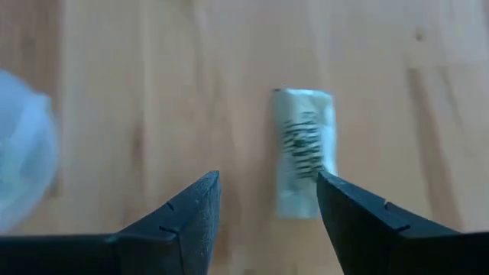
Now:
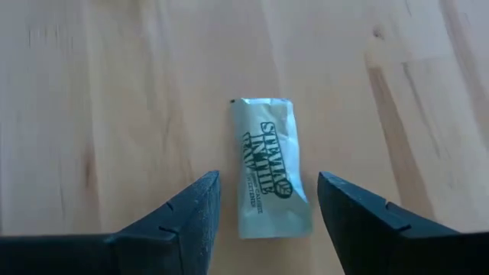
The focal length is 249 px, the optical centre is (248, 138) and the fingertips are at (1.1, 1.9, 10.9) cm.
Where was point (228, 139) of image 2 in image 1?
[270, 124]
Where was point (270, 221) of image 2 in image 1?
[304, 204]
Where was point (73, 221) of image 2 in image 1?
[122, 189]
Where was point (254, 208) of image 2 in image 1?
[290, 190]
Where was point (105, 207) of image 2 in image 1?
[151, 178]
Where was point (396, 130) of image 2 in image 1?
[428, 129]
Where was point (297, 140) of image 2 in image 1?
[335, 130]
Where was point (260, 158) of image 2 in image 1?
[300, 145]
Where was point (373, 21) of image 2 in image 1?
[415, 23]
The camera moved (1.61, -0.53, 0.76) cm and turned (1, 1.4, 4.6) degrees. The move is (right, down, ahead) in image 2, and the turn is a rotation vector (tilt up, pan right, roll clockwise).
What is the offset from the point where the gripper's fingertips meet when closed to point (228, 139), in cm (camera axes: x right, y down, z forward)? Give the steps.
Match in image 1: (270, 124)
Lens distortion: small
With the camera's turn undone = (270, 124) rotated by (-1, -1.4, -4.6) degrees = (263, 127)
Shift in x = 263 - 228 = 35 px
Pixels from centre = 263 - 248 = 15 px
Depth = (focal length * move right - pixels from centre * move ahead) / shift = (249 * 1.61 - 15 * 0.76) / 35 = (400.89 - 11.4) / 35 = 389.49 / 35 = 11.1 cm
Right of the camera = (x - centre x) * depth / focal length = (228 - 248) * 11.1 / 249 = -0.9 cm
Down from the camera = (y - centre y) * depth / focal length = (139 - 138) * 11.1 / 249 = 0.0 cm
From the fingertips = (right, down, depth) - fingertips = (-0.9, 0.0, 11.1) - (1.1, 1.9, 10.9) = (-2.0, -1.9, 0.2) cm
Is that point where the fingertips would close? maybe
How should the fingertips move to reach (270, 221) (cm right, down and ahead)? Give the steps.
Match in image 1: (304, 204)
Lens distortion: small
With the camera's turn undone = (304, 204) rotated by (-1, -1.4, -4.6) degrees = (303, 204)
Shift in x = 303 - 270 = 33 px
Pixels from centre = 303 - 248 = 55 px
Depth = (focal length * move right - pixels from centre * move ahead) / shift = (249 * 1.61 - 55 * 0.76) / 33 = (400.89 - 41.8) / 33 = 359.09 / 33 = 10.9 cm
Right of the camera = (x - centre x) * depth / focal length = (270 - 248) * 10.9 / 249 = 1.0 cm
Down from the camera = (y - centre y) * depth / focal length = (221 - 138) * 10.9 / 249 = 3.6 cm
From the fingertips = (right, down, depth) - fingertips = (1.0, 3.6, 10.9) - (1.1, 1.9, 10.9) = (-0.1, 1.7, 0.0) cm
Is that point where the fingertips would close? maybe
